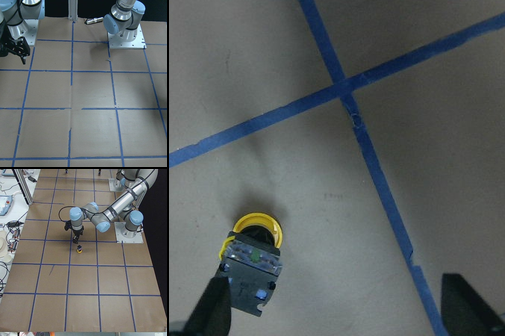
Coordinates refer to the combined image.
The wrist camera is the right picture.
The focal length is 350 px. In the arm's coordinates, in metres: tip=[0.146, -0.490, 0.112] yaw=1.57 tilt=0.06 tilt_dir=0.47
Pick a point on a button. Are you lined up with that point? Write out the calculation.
Button: at (252, 248)
Spot straight below the gripper: (318, 206)
Offset right in the image ≈ -0.046 m
Offset up in the image ≈ -0.009 m
Image right, in the arm's axes = (cos(yaw), sin(yaw)) = (cos(1.57), sin(1.57)) = (0.001, 1.000)
Image up, in the arm's axes = (-sin(yaw), cos(yaw)) = (-1.000, 0.001)
Move = offset right × image right + offset up × image up = -0.046 × (0.001, 1.000) + (-0.009) × (-1.000, 0.001) = (0.009, -0.046) m
New position = tip + move = (0.146, -0.490) + (0.009, -0.046) = (0.155, -0.536) m
Length of the move = √(0.009² + (-0.046)²) = 0.047 m
Lined up (within 0.02 m)? 0.047 ≥ 0.02, so no
